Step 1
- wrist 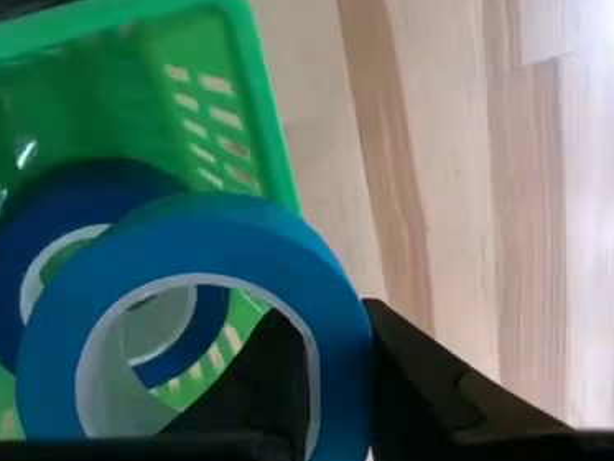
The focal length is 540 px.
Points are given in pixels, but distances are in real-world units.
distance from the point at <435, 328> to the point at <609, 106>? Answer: roughly 9.8 cm
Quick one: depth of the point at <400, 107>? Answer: roughly 16.1 cm
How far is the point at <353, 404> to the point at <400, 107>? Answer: roughly 9.9 cm
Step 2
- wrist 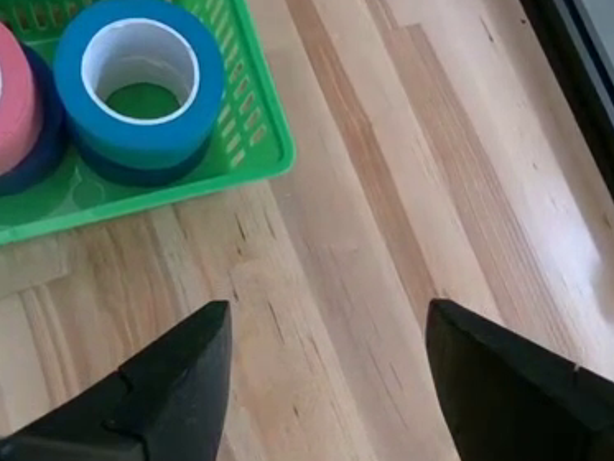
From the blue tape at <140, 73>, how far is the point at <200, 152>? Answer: roughly 4.4 cm
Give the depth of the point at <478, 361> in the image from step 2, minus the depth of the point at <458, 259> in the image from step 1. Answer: -10.9 cm
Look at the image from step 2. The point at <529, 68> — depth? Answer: roughly 30.6 cm
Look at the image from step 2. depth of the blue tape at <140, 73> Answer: roughly 22.5 cm
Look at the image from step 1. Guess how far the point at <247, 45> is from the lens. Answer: roughly 8.6 cm
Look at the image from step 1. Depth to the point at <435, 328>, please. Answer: roughly 20.5 cm
